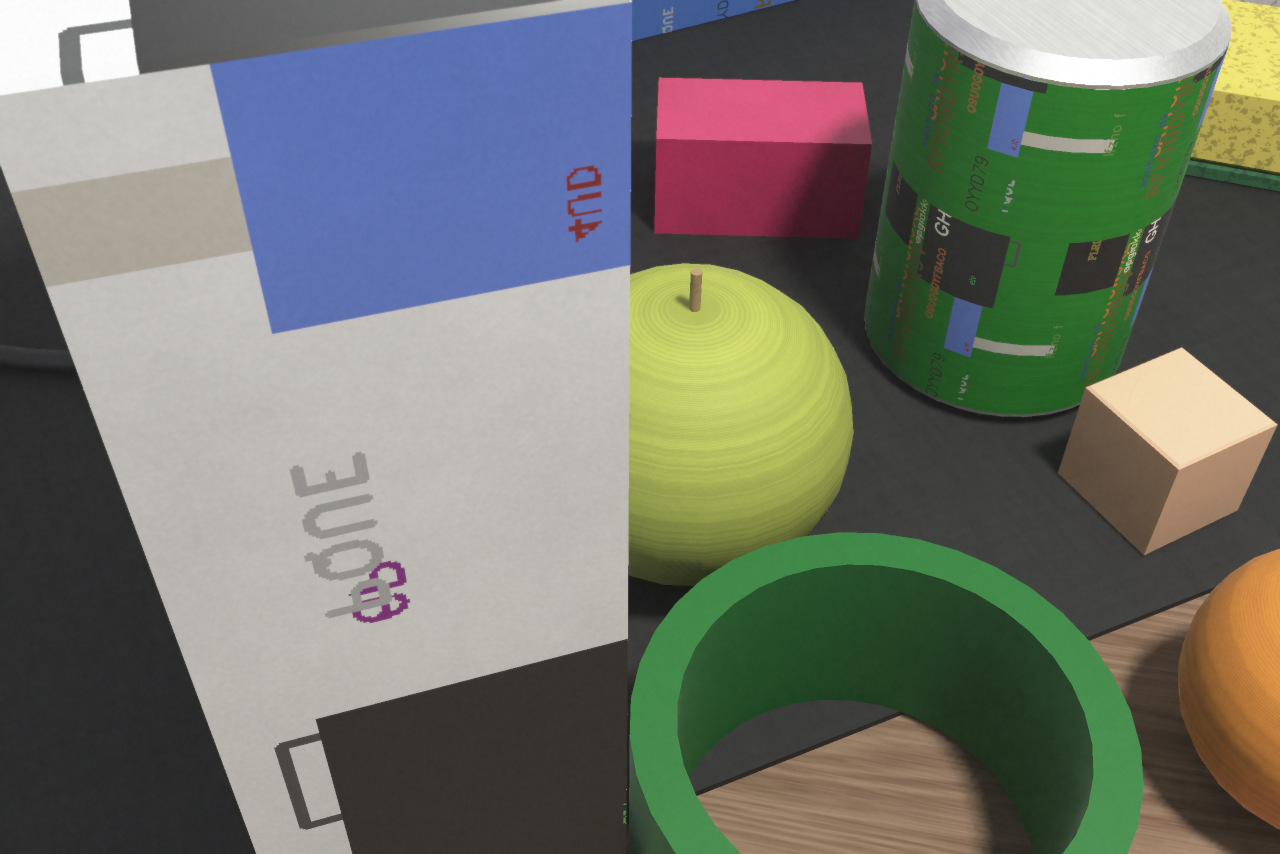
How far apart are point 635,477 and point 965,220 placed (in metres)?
0.112

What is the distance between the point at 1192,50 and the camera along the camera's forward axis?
31.0cm

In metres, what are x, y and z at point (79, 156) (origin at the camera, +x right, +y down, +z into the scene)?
(-0.051, -0.025, 0.126)

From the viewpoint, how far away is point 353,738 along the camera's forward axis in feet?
0.654

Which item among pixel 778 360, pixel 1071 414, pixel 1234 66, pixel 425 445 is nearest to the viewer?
pixel 425 445

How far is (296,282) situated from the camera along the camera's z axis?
0.143 meters

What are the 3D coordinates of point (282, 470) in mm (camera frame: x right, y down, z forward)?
(-41, 5, 160)

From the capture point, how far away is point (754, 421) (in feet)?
0.960

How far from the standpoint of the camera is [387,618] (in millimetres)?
184

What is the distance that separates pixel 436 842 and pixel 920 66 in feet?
0.701

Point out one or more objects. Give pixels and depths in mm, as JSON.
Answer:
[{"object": "block", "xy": [761, 158], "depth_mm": 420}]

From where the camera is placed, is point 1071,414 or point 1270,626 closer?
point 1270,626

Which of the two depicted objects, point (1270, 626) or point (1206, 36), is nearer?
point (1270, 626)

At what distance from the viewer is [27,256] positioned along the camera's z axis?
42.9 cm

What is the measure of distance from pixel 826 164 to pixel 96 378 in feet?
1.015

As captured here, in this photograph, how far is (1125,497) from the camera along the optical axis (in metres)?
0.345

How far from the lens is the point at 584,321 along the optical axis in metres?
0.159

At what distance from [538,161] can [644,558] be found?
175mm
